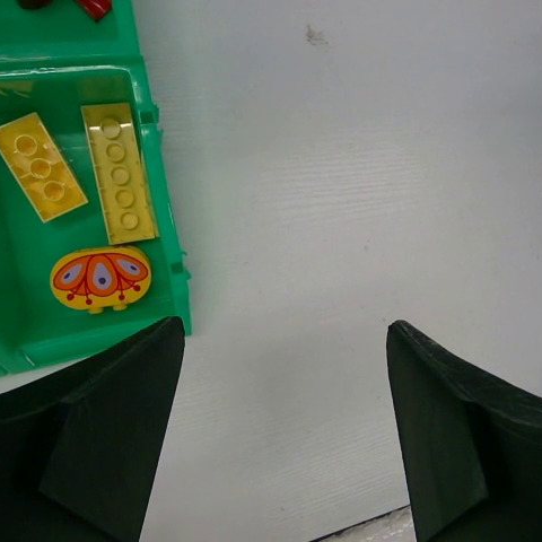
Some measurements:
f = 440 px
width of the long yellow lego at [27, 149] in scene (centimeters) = 3.2
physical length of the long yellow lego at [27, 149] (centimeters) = 6.2
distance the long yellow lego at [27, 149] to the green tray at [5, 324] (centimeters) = 11.2
